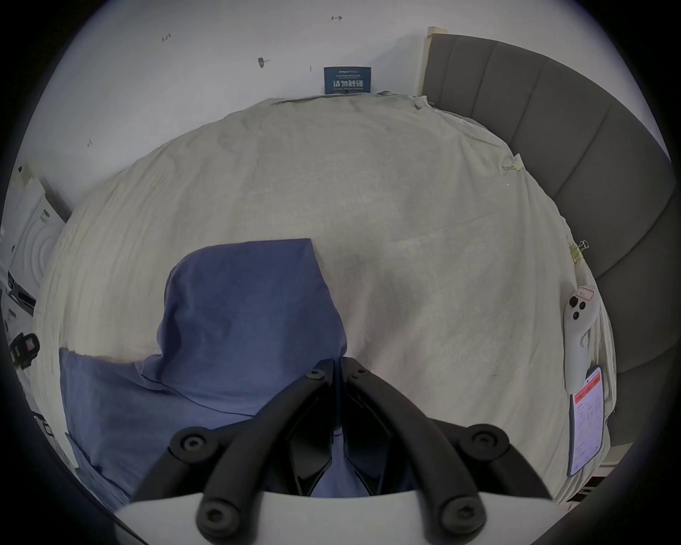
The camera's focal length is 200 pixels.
Range to pixel (358,101)?

about 45.5 cm

What's the z-distance of pixel (466,286) from the camera?

about 16.7 cm

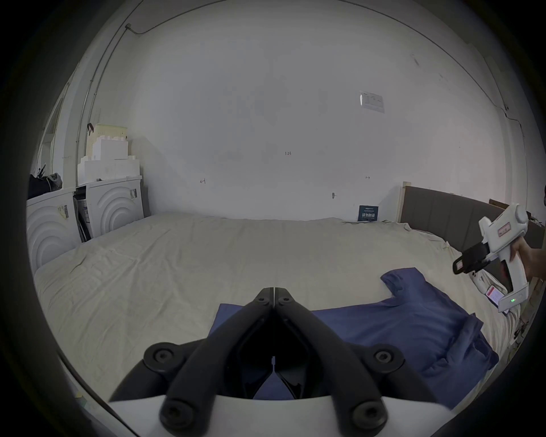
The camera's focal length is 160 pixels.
Range to pixel (167,143)?

about 107.7 cm

What's the z-distance of pixel (312,99) from the camera?

about 93.7 cm

